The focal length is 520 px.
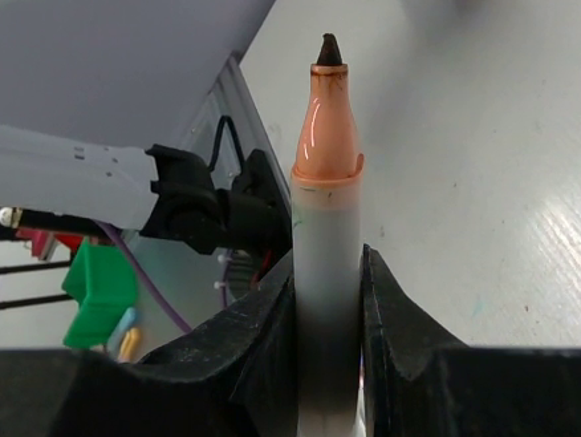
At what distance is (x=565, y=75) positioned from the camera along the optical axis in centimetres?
32.5

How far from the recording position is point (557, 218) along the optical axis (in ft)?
1.040

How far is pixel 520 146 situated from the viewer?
34.7 centimetres

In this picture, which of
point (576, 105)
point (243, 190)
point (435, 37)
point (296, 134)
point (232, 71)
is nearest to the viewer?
point (576, 105)

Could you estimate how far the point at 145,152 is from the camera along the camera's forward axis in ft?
1.664

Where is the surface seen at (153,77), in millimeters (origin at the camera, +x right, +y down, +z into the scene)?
(-193, -200, 757)

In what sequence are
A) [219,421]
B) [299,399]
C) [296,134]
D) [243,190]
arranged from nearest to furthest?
[219,421] < [299,399] < [296,134] < [243,190]

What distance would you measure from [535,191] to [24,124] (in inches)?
27.16

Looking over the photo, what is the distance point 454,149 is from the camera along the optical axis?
39.8cm

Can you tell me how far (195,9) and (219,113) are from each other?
143mm

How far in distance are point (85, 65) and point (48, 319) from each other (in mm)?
1528

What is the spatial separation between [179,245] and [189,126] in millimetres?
186

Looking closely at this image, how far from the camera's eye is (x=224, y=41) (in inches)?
29.30

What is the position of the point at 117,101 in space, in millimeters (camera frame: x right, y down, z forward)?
(-246, -168, 770)

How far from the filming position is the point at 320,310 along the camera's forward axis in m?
0.110

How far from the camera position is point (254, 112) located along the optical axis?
68.3cm

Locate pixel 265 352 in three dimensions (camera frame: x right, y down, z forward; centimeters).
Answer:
(-0.3, 2.0, 7.8)

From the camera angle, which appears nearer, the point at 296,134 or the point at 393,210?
the point at 393,210

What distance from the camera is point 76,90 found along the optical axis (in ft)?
2.435

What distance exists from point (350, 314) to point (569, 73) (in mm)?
308

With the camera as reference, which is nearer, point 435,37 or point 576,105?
point 576,105

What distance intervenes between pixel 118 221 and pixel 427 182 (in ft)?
0.892

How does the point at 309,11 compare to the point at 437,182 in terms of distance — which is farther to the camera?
the point at 309,11
